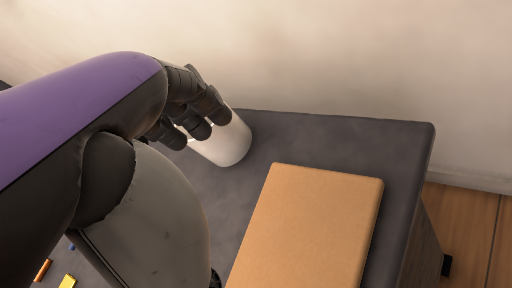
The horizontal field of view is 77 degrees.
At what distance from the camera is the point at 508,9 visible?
0.468 meters

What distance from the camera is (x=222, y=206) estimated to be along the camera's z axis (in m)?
0.504

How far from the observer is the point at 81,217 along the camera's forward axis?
0.116 meters

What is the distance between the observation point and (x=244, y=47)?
82.1 centimetres

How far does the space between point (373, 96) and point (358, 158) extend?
1.379 ft

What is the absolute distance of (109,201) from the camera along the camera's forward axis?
0.118 m

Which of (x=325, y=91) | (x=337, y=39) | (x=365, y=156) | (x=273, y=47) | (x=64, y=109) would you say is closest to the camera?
(x=64, y=109)

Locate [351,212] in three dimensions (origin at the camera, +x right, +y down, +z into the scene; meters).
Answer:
(0.111, 0.080, 0.376)

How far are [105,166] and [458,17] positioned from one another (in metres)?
0.581

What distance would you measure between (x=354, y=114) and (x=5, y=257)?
89.7cm

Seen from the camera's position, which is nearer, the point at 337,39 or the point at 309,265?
the point at 309,265

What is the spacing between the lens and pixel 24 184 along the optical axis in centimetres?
8.9

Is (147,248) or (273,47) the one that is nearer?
(147,248)

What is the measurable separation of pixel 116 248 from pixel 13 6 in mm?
1431

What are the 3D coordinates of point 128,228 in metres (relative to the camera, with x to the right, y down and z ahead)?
(-0.048, 0.032, 0.121)

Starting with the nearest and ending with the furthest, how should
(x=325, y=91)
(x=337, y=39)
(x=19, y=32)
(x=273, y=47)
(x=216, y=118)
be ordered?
(x=216, y=118) < (x=337, y=39) < (x=273, y=47) < (x=325, y=91) < (x=19, y=32)

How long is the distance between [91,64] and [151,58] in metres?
0.050

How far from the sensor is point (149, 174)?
12.7 centimetres

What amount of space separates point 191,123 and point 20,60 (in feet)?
6.466

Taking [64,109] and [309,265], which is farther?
[309,265]

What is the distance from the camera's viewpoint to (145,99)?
0.165m

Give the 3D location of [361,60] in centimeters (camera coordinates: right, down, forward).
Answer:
(22.5, -17.8, 69.1)

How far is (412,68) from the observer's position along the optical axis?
0.652m
